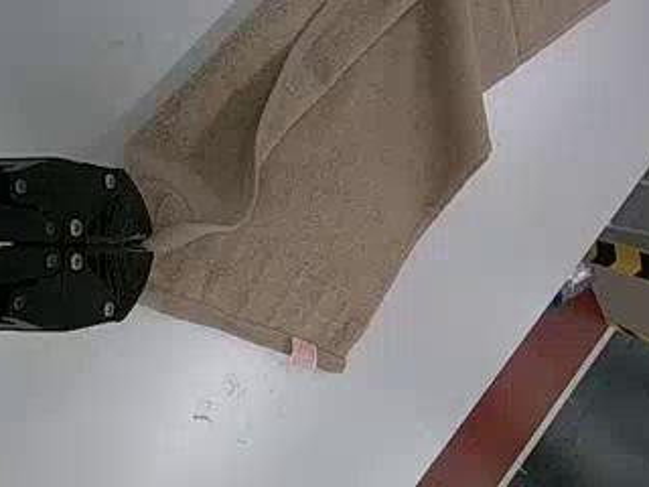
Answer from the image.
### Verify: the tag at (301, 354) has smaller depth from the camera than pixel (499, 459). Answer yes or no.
yes

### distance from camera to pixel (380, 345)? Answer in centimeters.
42.8 centimeters

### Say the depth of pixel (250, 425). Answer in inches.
14.6 inches

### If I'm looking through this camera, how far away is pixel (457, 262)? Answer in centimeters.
45.5 centimeters

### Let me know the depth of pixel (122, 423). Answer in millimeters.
309 millimeters

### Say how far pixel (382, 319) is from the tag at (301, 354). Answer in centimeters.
9.2 centimeters

